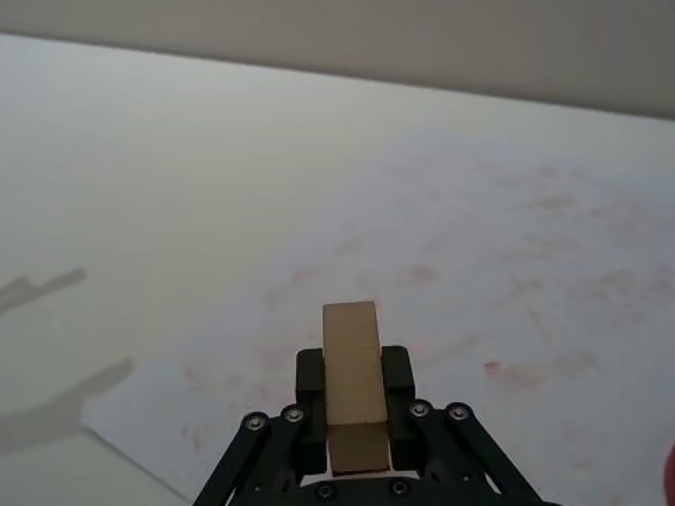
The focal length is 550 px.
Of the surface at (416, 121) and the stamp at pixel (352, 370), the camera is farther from the surface at (416, 121).
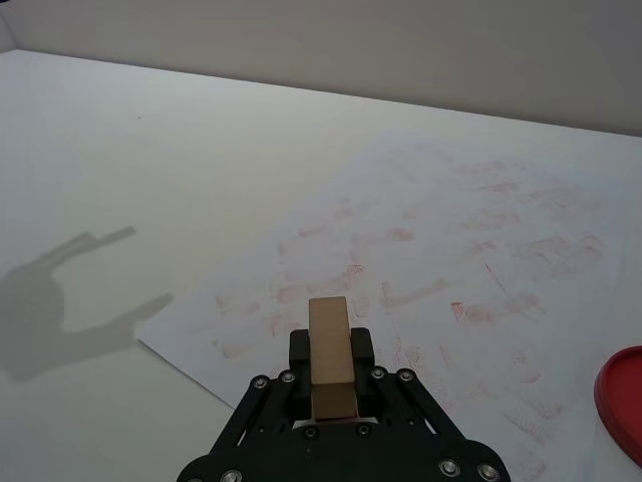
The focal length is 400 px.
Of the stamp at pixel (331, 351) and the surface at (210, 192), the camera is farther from the surface at (210, 192).
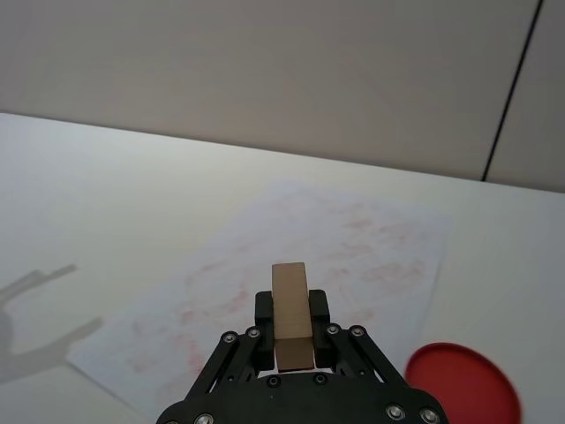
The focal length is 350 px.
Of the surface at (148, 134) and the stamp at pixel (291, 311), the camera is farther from the surface at (148, 134).
